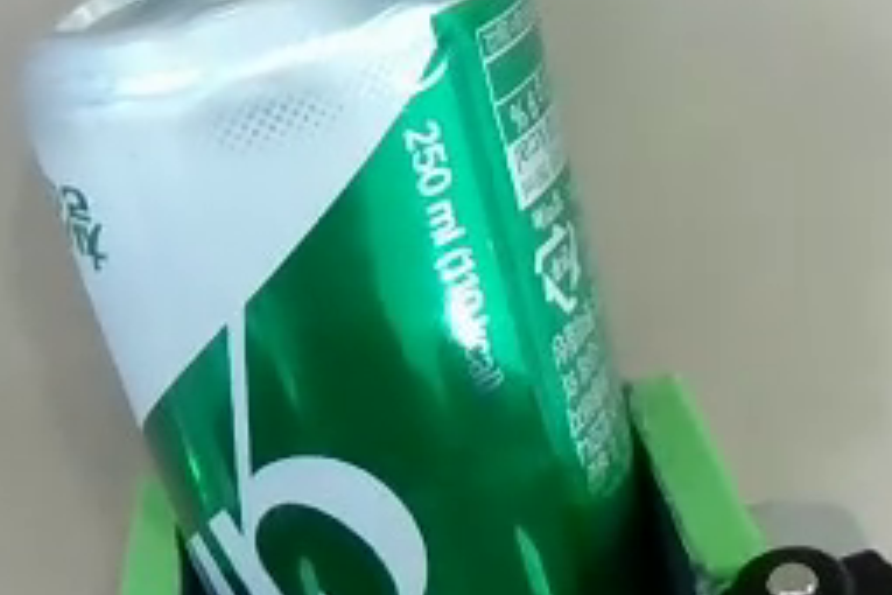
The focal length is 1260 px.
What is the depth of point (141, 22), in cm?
10.1
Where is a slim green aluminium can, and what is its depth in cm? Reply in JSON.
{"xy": [295, 127], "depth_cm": 9.7}
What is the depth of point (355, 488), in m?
0.105
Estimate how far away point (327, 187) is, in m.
0.098
